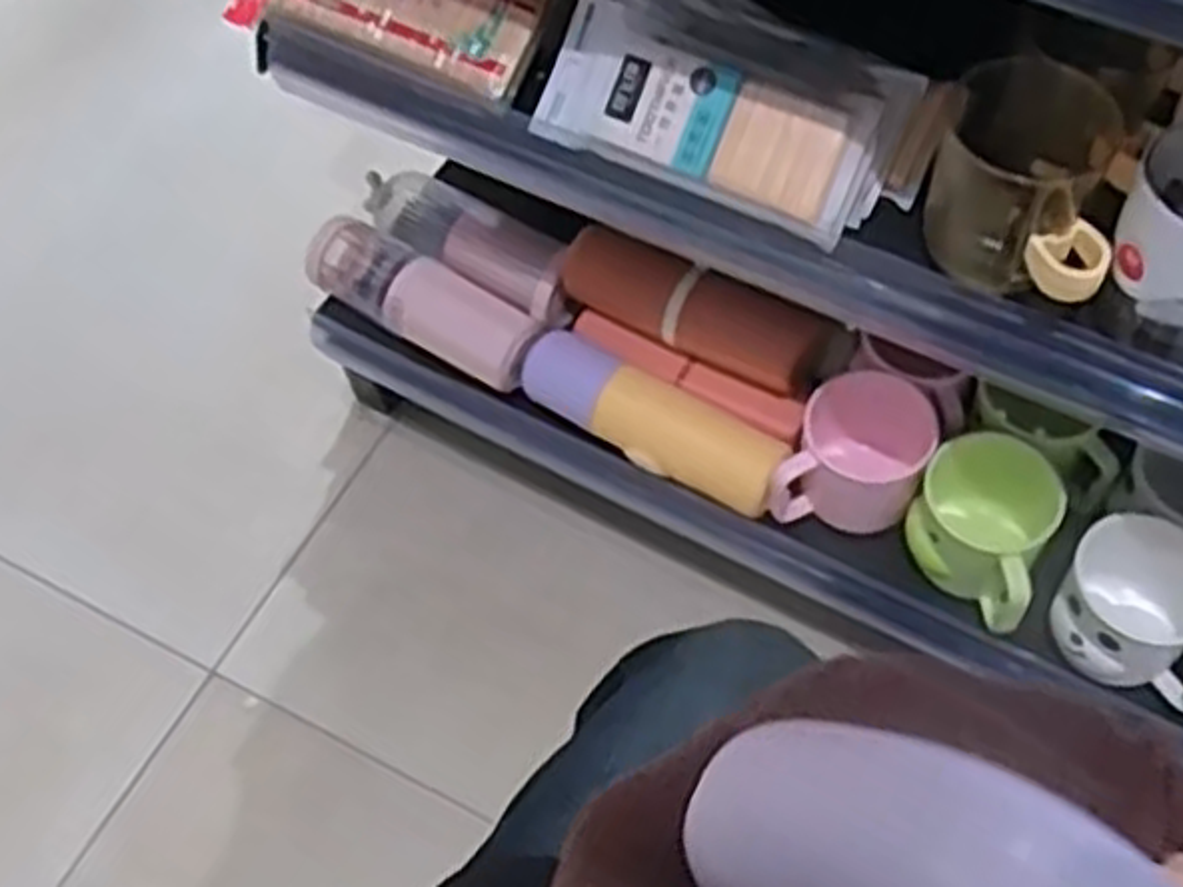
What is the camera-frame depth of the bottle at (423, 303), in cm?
101.6
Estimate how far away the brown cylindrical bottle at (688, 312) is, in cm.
94.8
